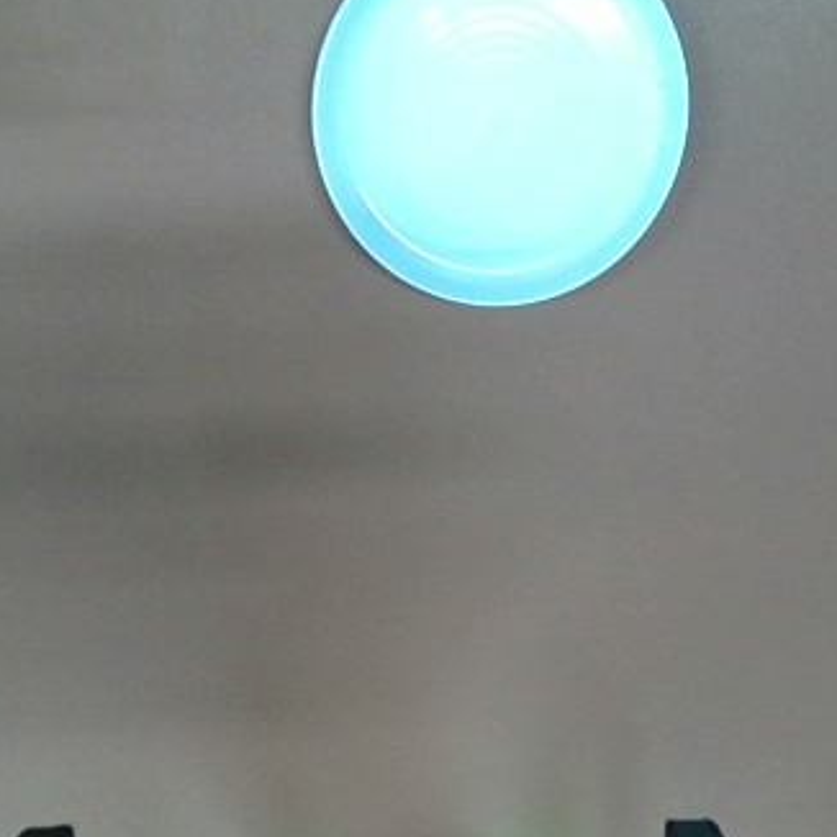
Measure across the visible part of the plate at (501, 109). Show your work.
Real span ≈ 18.6 cm
Opposite edges: (311, 107), (689, 107)
Span in the image = 689 − 311 = 378 px
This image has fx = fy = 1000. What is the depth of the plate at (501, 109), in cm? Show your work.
Distance = focal length × real span / span in the image = 1000 × 18.6 / 378 = 49.2 cm
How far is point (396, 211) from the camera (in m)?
0.514
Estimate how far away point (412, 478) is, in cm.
57.0
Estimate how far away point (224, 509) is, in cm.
57.7
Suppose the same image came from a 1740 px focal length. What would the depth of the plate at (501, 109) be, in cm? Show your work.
Distance = focal length × real span / span in the image = 1740 × 18.6 / 378 = 85.6 cm
